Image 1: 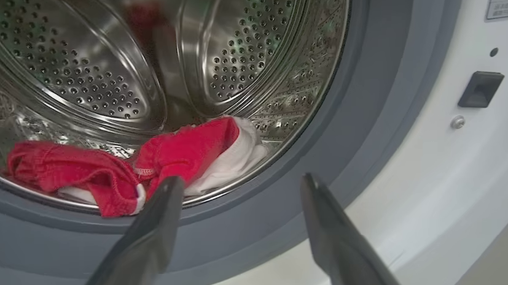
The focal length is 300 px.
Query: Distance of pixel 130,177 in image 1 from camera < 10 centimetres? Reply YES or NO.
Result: NO
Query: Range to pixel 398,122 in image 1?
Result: 17.0 centimetres
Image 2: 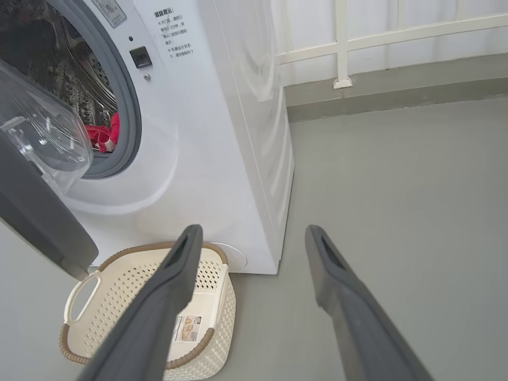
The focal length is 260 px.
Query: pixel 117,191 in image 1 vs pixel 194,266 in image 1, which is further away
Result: pixel 117,191 in image 1
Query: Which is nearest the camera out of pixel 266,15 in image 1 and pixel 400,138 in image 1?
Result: pixel 400,138 in image 1
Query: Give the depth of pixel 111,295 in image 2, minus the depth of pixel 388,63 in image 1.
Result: 36.4 centimetres
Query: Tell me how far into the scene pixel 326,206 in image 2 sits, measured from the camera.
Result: 67.4 centimetres
